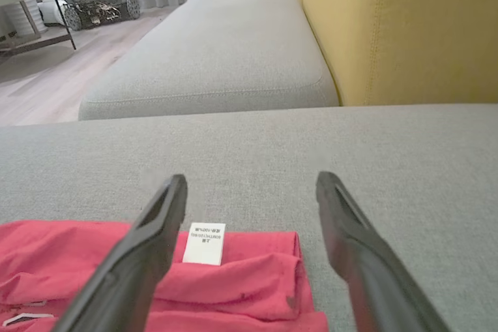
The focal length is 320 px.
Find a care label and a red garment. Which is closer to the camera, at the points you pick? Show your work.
Care label: pixel (204, 246), depth ≈ 22.6 cm
Red garment: pixel (233, 316), depth ≈ 19.8 cm
Depths: 19.8 < 22.6
Answer: red garment
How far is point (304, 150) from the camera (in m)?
0.355
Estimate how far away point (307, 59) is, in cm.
71.2
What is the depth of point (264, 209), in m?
0.285
